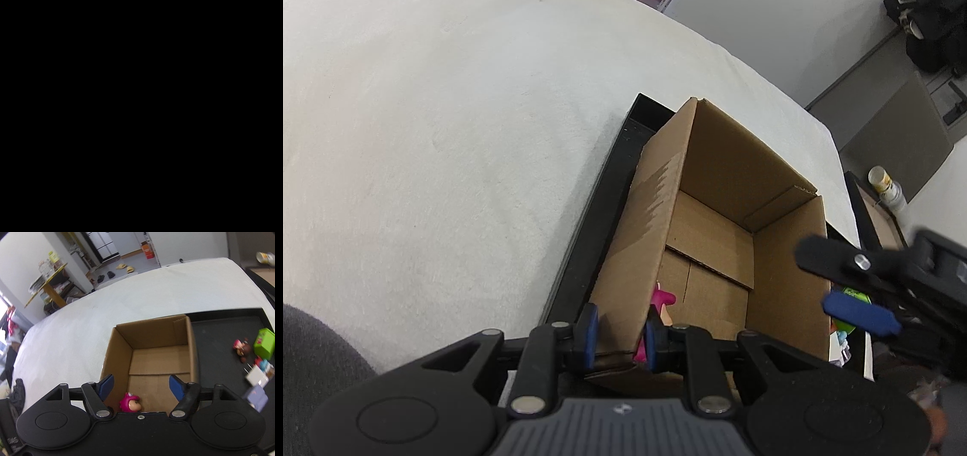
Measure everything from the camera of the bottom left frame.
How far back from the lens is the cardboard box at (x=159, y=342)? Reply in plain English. The cardboard box at (x=159, y=342) has a depth from the camera of 11.5 in.
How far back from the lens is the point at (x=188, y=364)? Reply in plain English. The point at (x=188, y=364) has a depth from the camera of 10.3 in.
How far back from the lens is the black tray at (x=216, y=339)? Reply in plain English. The black tray at (x=216, y=339) has a depth from the camera of 10.8 in.
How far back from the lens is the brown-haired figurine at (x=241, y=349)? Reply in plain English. The brown-haired figurine at (x=241, y=349) has a depth from the camera of 8.3 in.
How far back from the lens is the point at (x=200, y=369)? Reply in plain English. The point at (x=200, y=369) has a depth from the camera of 10.2 in.
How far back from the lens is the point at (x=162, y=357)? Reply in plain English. The point at (x=162, y=357) has a depth from the camera of 11.6 in.
